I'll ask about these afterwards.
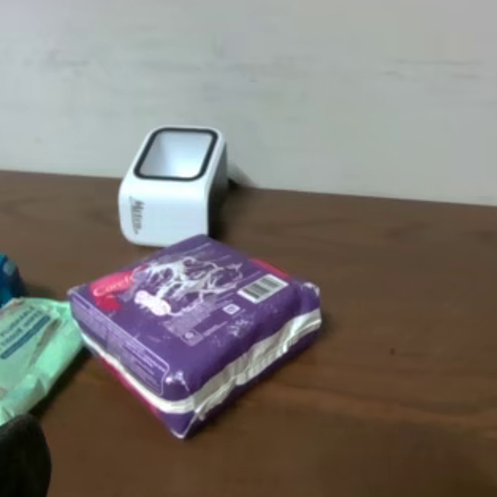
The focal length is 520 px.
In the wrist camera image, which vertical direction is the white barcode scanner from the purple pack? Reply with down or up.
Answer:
Up
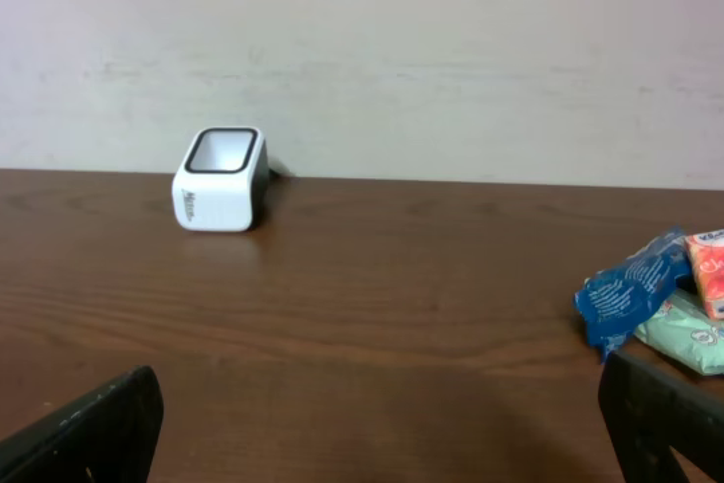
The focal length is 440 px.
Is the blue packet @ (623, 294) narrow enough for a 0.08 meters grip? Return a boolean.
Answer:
True
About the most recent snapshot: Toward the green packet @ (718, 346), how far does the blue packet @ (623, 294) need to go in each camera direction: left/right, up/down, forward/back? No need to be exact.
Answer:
Right by 0.05 meters; down by 0.03 meters; back by 0.02 meters
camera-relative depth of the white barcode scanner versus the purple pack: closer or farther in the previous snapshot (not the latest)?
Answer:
Farther
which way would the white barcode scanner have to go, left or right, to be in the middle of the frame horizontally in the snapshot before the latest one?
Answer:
Right
